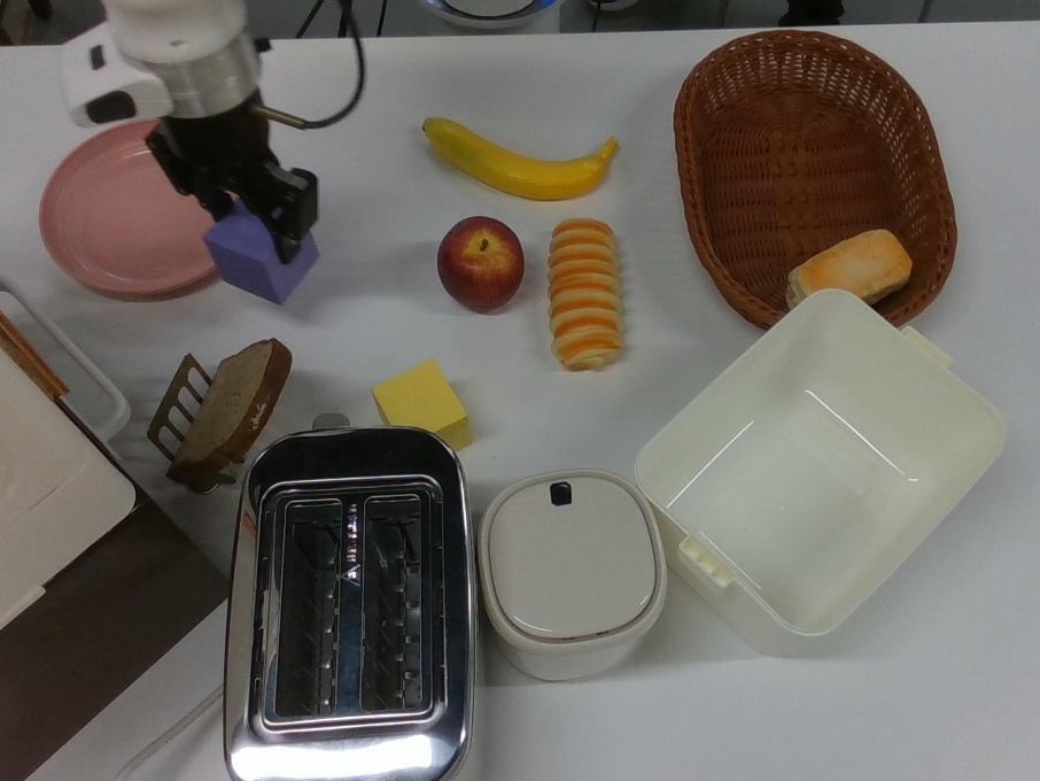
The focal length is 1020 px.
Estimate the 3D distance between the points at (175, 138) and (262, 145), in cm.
6.0
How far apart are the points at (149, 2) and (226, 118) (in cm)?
10.7
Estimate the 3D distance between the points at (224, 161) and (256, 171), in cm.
2.9
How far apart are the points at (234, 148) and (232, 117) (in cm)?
2.7
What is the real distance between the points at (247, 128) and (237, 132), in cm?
0.9
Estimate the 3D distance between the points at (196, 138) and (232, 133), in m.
0.024
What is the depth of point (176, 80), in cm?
66.2
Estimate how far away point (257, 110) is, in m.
0.731
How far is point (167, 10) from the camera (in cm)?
62.0
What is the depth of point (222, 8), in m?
0.649
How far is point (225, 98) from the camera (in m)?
0.686
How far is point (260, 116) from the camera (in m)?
0.736
